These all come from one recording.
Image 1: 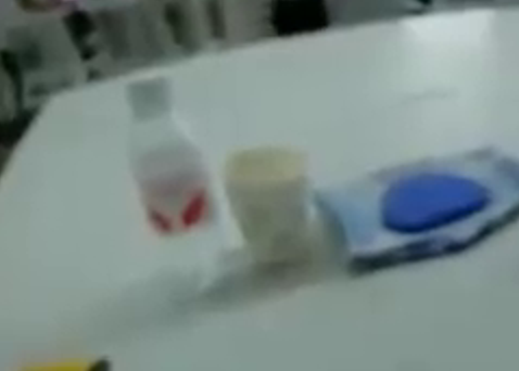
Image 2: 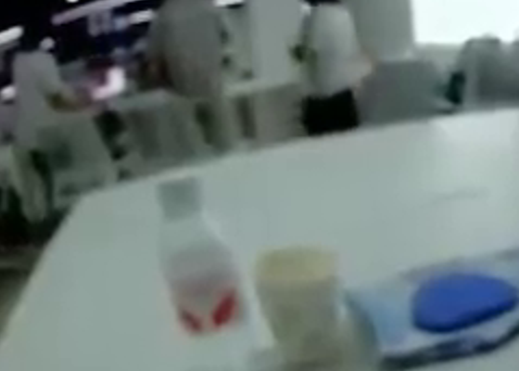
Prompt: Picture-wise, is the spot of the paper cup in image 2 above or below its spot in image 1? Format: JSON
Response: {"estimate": "below"}

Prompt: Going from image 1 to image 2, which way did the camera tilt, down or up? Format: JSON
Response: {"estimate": "up"}

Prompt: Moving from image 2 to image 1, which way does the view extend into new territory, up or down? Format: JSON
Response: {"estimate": "down"}

